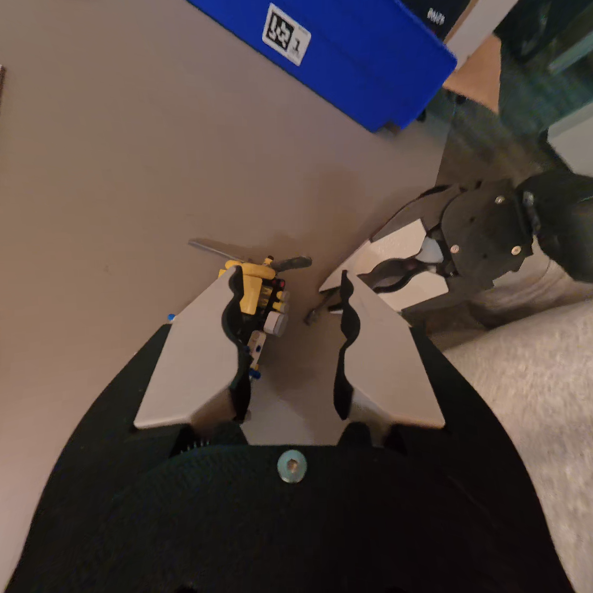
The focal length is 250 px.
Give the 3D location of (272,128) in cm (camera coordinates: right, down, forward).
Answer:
(-2.3, -16.7, 24.6)

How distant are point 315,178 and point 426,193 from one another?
111 millimetres

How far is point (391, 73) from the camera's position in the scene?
0.765 feet

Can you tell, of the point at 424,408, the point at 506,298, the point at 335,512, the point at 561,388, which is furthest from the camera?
the point at 506,298

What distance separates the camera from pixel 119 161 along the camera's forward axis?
0.611ft

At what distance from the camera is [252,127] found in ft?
0.777

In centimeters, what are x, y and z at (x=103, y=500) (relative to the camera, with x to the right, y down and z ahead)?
(-3.8, 4.0, 4.9)

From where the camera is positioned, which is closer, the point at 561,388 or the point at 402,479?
the point at 402,479

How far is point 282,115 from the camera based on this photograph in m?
0.253

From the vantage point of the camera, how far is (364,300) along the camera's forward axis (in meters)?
0.106

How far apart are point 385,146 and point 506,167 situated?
7.304 feet

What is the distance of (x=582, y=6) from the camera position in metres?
0.992

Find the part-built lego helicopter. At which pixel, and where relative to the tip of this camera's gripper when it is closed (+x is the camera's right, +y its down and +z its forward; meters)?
[257, 295], offset (-0.025, 0.014, 0.007)

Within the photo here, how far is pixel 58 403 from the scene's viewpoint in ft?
0.508

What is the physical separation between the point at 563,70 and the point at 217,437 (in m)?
4.482

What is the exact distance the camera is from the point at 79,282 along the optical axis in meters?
0.167

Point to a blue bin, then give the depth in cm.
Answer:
(353, 64), 23.5 cm

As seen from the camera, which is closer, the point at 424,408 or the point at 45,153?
the point at 424,408

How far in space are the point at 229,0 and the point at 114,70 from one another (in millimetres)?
118
